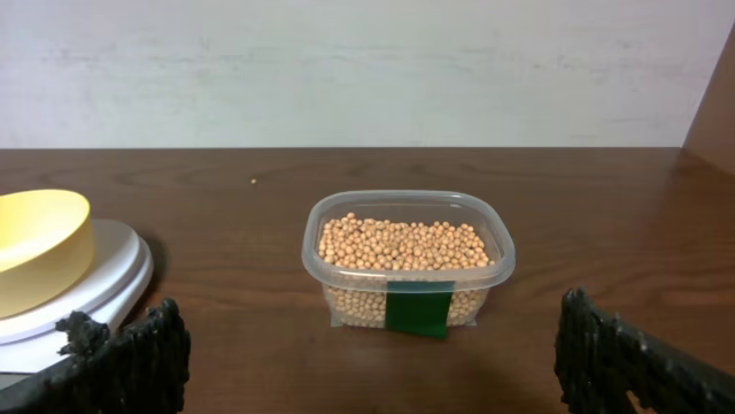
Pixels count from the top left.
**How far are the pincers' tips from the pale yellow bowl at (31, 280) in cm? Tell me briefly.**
approx 27.4 cm

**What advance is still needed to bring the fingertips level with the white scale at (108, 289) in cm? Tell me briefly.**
16.3 cm more.

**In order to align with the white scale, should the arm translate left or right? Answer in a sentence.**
I'm going with left.

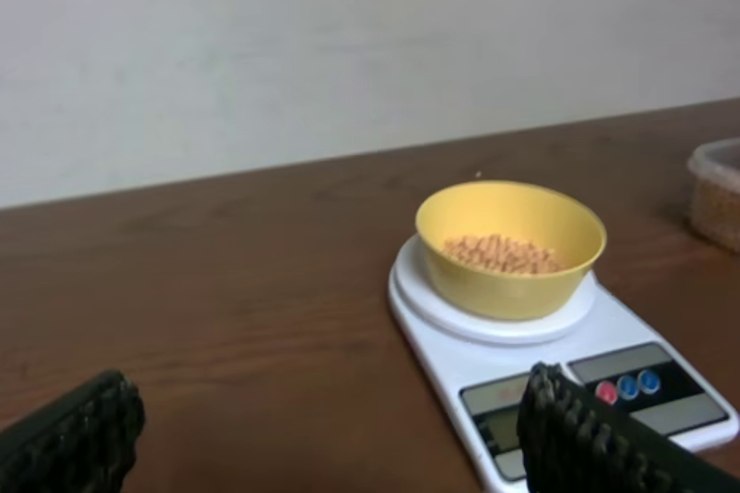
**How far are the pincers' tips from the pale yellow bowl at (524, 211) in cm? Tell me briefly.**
approx 30.7 cm

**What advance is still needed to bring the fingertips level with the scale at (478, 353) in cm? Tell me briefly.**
16.5 cm more.

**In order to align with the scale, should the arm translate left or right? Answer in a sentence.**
I'm going with right.

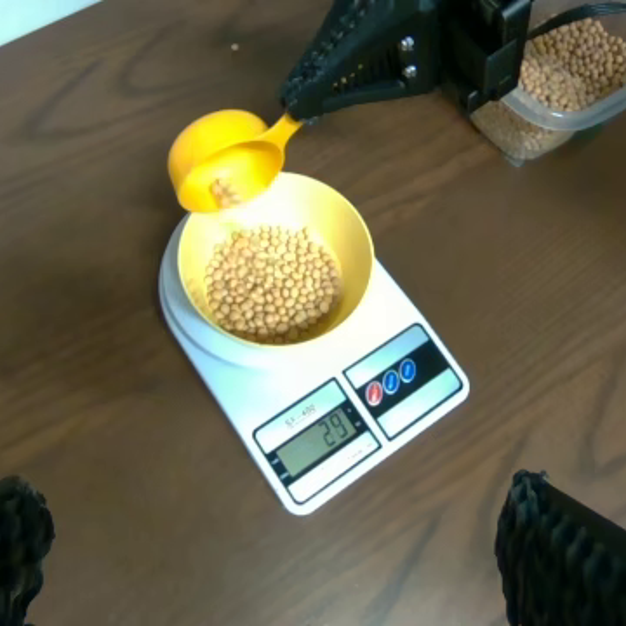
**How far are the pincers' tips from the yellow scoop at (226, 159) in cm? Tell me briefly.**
approx 23.5 cm

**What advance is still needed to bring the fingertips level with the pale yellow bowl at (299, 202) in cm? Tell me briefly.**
30.0 cm more.

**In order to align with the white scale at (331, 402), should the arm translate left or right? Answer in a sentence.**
I'm going with right.

